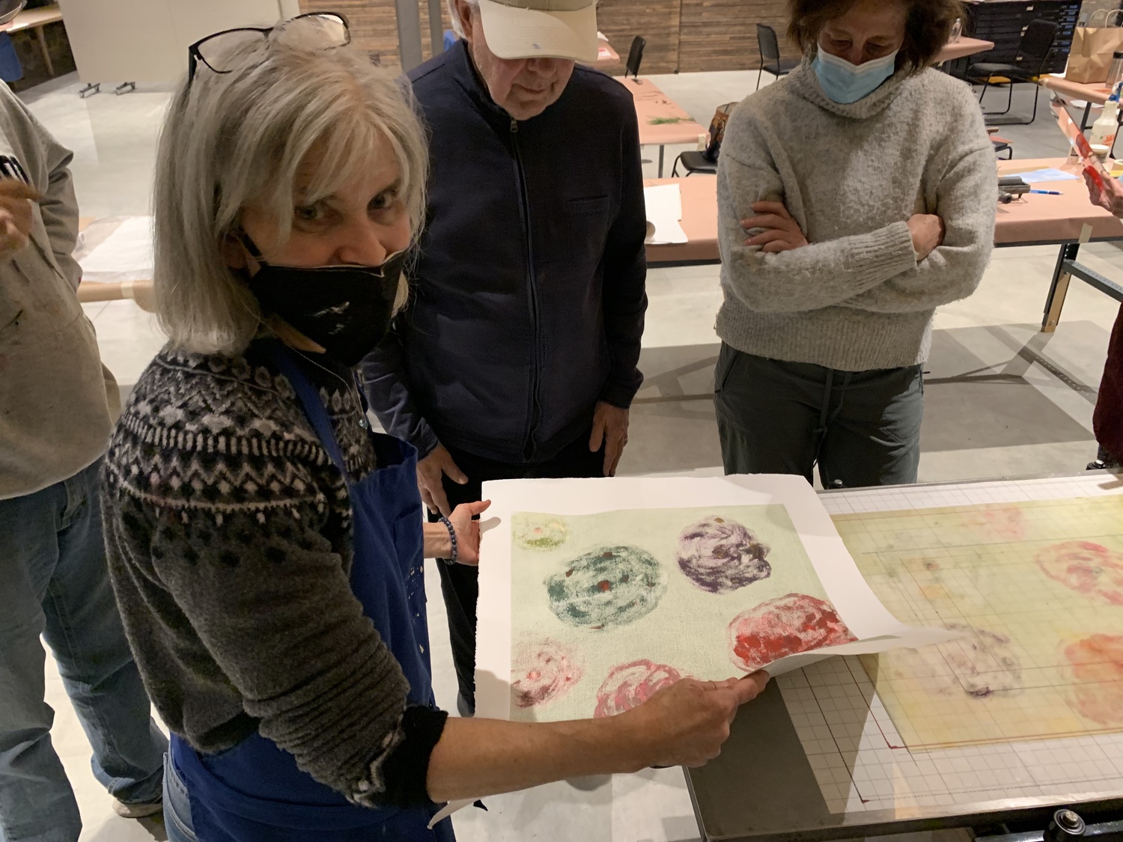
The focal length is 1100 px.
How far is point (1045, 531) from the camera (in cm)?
147.0
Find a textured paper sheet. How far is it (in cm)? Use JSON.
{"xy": [678, 601], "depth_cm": 133.3}
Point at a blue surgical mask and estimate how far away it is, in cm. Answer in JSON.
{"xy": [851, 75], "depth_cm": 167.1}
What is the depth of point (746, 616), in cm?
130.7
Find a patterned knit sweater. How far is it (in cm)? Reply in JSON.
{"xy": [254, 572], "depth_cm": 99.1}
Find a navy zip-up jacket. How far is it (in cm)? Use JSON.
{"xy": [518, 271], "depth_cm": 165.2}
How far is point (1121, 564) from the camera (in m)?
1.415
